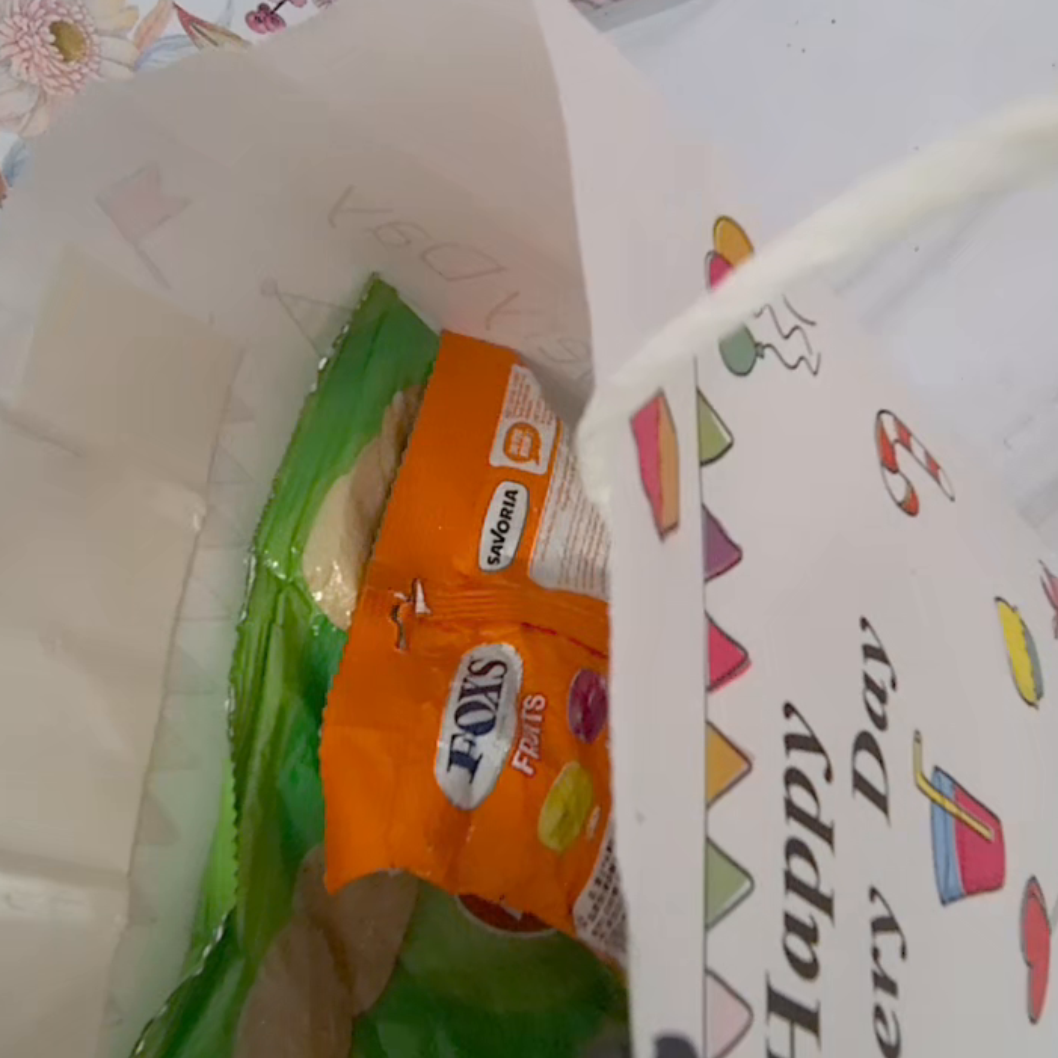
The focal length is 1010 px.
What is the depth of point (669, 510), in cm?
10.9
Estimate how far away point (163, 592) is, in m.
0.21
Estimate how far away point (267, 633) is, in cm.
21.9
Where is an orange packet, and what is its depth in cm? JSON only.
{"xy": [470, 796], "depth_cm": 20.1}
